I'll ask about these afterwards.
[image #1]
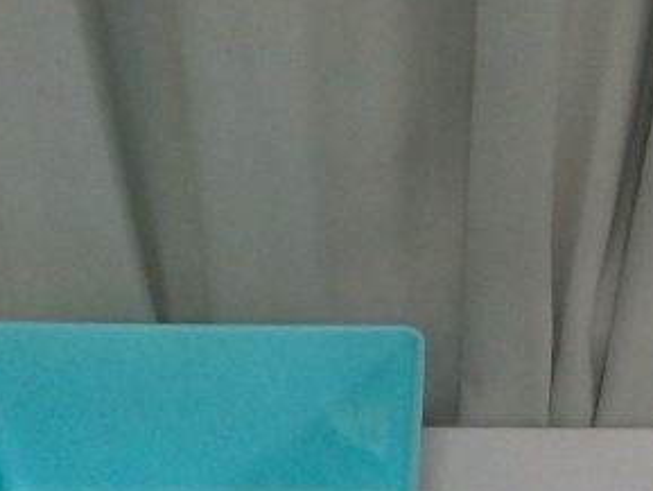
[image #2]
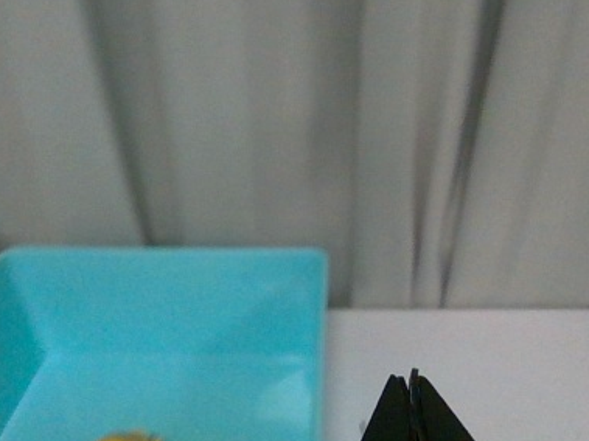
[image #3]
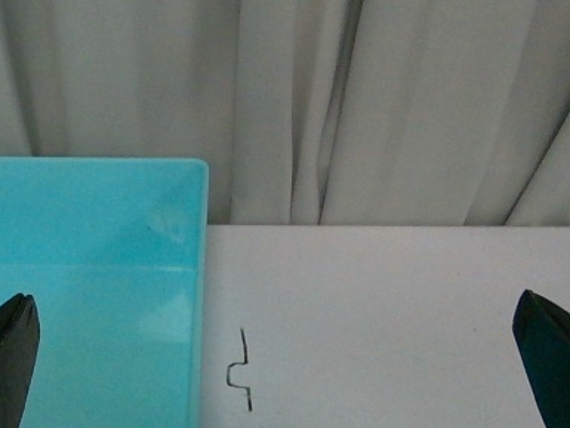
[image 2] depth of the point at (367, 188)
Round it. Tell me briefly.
Depth: 0.47 m.
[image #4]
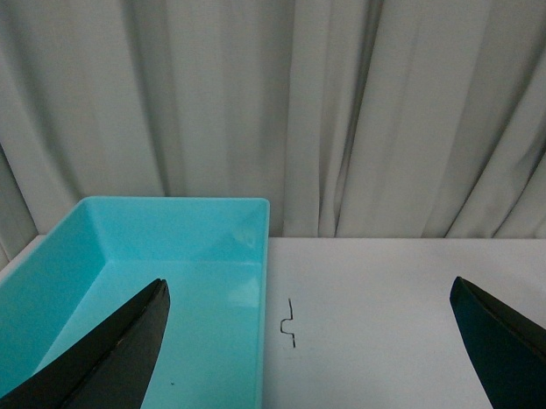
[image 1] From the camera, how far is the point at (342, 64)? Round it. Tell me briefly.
0.44 m or so.
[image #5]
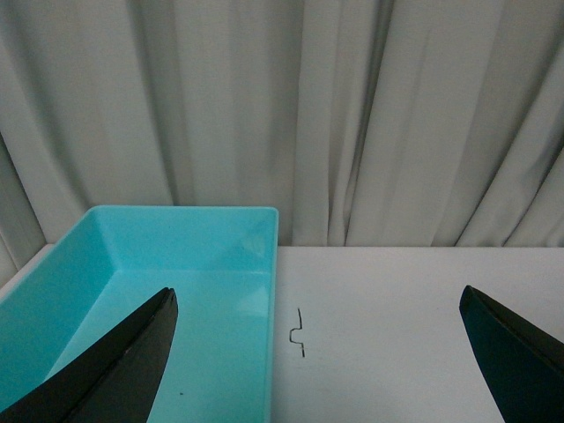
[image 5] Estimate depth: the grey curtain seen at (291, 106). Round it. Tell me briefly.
About 0.44 m from the camera.
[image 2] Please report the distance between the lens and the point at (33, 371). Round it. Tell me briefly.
0.50 m from the camera.
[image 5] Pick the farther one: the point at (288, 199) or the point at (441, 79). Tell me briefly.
That would be the point at (288, 199).
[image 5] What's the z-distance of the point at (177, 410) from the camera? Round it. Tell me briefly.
0.32 m from the camera.
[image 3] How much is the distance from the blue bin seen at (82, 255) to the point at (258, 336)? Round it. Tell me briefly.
Looks like 0.16 m.
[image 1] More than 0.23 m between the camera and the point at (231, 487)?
yes
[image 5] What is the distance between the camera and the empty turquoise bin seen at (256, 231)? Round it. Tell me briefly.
Estimated at 0.46 m.
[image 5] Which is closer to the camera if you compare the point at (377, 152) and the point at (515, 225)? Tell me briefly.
The point at (377, 152), by the look of it.
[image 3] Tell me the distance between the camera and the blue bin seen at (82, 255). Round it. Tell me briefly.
0.48 m, roughly.
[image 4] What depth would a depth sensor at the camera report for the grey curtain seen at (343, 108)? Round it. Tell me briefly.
Looks like 0.43 m.
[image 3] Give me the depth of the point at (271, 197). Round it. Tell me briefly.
0.53 m.
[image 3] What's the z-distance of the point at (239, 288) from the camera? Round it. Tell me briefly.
Roughly 0.48 m.
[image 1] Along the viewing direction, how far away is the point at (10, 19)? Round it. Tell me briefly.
Close to 0.44 m.
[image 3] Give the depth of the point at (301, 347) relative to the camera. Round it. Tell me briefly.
The point at (301, 347) sits about 0.44 m away.
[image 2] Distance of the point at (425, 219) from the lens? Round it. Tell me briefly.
Somewhere near 0.49 m.
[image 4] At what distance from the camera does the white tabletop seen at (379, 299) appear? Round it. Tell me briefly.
Depth: 0.44 m.
